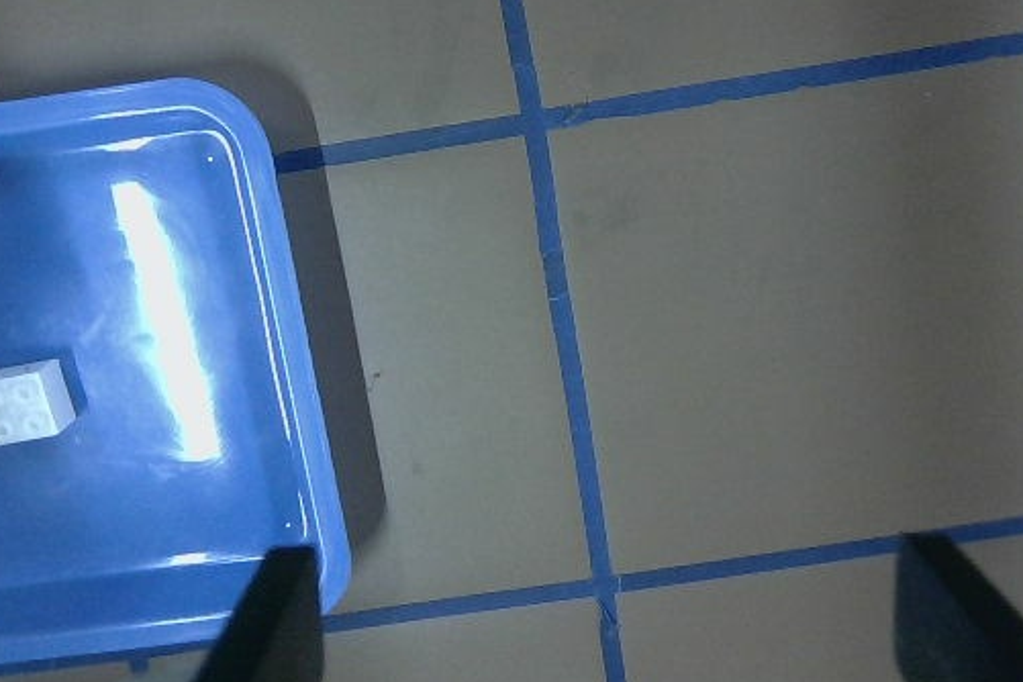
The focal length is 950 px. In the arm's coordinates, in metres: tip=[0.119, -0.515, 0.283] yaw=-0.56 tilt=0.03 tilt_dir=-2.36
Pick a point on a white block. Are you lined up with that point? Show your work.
White block: at (21, 403)
Where the gripper would land: (562, 253)
Offset right in the image ≈ -0.253 m
Offset up in the image ≈ -0.061 m
Image right, in the arm's axes = (cos(yaw), sin(yaw)) = (cos(-0.56), sin(-0.56)) = (0.847, -0.531)
Image up, in the arm's axes = (-sin(yaw), cos(yaw)) = (0.531, 0.847)
Move = offset right * image right + offset up * image up = -0.253 * (0.847, -0.531) + (-0.061) * (0.531, 0.847) = (-0.247, 0.083) m
Goal = tip + move = (0.119, -0.515) + (-0.247, 0.083) = (-0.128, -0.432) m
Length of the move = sqrt((-0.247)^2 + 0.083^2) = 0.261 m
Lined up (within 0.02 m)? 0.261 >= 0.02, so no
